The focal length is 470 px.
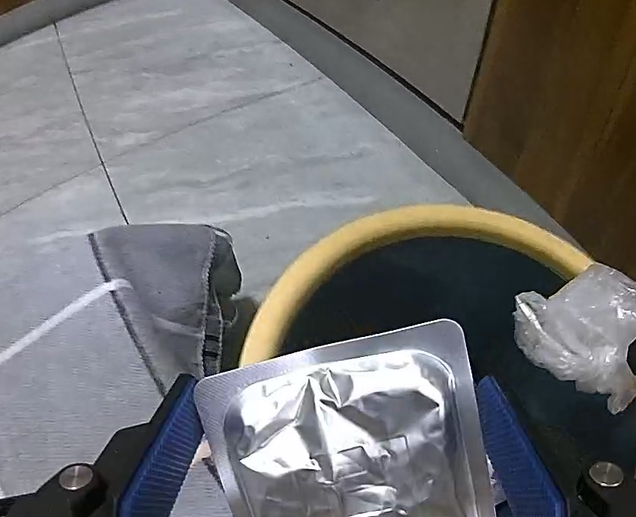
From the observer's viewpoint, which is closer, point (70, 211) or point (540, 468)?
point (540, 468)

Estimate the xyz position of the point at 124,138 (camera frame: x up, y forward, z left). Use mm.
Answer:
(208, 760, 338)

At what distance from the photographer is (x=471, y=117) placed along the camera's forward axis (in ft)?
1.898

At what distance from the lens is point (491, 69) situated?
0.511 m

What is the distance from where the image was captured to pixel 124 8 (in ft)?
3.647

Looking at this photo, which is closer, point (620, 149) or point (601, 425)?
point (601, 425)

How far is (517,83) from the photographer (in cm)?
48.3

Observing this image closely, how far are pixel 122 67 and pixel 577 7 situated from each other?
0.886 meters

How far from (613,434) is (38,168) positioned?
2.884 feet

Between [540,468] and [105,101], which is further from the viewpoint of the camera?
[105,101]

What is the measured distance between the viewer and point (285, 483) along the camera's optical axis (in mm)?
105

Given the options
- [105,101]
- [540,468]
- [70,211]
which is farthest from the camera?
[105,101]

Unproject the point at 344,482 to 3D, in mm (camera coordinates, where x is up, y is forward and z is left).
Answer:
(-53, 103, -6)

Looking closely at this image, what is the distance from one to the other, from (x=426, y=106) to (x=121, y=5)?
0.998 meters

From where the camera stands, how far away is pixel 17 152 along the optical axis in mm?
751

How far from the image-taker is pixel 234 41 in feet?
3.167

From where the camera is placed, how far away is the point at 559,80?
0.430 metres

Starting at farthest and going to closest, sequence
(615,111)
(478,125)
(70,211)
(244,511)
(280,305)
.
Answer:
(70,211) > (478,125) > (615,111) > (280,305) > (244,511)

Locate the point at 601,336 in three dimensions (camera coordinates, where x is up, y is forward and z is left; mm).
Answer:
(-37, 196, -136)

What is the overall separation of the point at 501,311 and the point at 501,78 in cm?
30.5

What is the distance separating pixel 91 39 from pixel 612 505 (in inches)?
50.30

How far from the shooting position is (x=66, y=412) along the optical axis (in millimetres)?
252

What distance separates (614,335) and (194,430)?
193 mm
